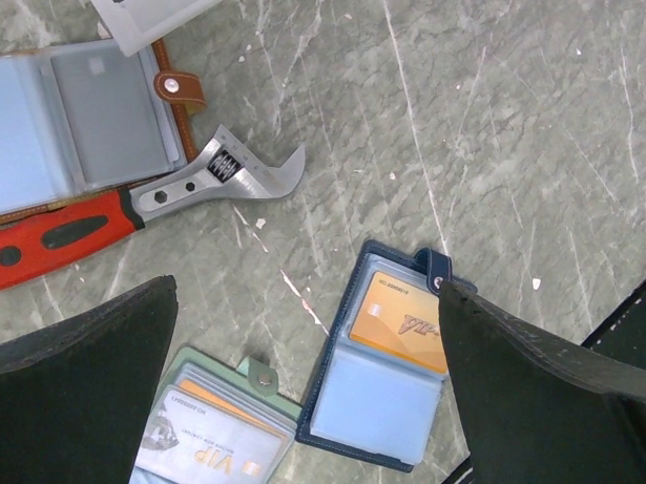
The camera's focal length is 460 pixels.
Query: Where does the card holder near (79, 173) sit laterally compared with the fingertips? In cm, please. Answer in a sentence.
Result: Lining my fingers up with the card holder near (79, 173) takes a sideways move of 15.5 cm left.
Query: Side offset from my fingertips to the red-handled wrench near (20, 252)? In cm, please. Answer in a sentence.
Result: Compared with the fingertips, the red-handled wrench near (20, 252) sits off to the side by 18.3 cm left.
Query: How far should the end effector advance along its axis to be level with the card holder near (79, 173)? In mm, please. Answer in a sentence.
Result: Along the tool axis, the card holder near (79, 173) sits beyond the tool tip by 133 mm.
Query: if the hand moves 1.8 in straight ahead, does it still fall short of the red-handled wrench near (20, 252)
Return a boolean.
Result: true
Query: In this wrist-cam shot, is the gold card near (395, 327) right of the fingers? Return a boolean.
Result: true
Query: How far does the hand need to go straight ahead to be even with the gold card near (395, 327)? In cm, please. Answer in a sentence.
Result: The approach-axis offset between the TCP and the gold card near (395, 327) is 8.2 cm.
